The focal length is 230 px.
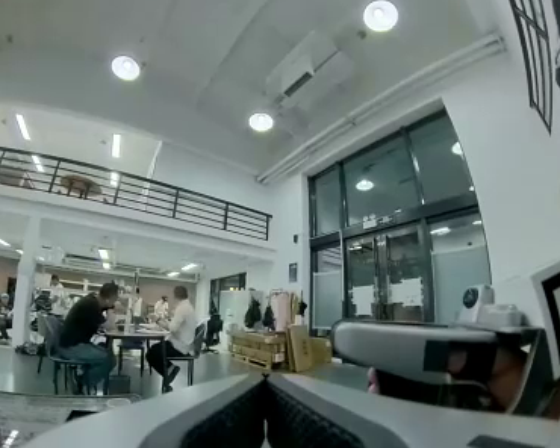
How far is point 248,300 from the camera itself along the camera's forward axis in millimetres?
5600

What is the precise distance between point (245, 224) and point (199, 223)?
1311 millimetres

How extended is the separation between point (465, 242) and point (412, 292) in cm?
114.4

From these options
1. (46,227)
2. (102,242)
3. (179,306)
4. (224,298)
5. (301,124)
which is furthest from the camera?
(224,298)

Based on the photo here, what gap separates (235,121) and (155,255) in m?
3.966

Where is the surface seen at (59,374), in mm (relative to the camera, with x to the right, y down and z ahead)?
(-2514, 1618, 1547)

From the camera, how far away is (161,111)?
4691 millimetres

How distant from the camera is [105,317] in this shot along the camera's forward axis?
5.739 feet

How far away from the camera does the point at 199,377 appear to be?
2.624 m

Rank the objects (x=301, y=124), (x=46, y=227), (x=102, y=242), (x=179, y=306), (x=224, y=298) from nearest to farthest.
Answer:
(x=179, y=306) < (x=46, y=227) < (x=102, y=242) < (x=301, y=124) < (x=224, y=298)

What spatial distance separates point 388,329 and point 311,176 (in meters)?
5.995

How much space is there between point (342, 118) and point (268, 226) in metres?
3.165

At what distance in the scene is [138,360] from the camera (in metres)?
2.851

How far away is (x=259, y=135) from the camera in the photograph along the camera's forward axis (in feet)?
20.162

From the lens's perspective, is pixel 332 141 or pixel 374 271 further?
pixel 332 141

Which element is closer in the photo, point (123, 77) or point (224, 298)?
point (123, 77)

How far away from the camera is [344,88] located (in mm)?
4574

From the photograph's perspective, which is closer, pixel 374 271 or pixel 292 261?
pixel 374 271

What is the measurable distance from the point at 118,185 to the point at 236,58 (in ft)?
11.270

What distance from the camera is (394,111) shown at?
160.10 inches

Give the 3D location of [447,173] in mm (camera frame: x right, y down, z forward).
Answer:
(2779, -927, 3460)

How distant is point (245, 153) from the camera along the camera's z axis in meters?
6.053

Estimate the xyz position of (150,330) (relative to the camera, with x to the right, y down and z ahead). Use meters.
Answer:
(-1.388, 1.114, 2.035)
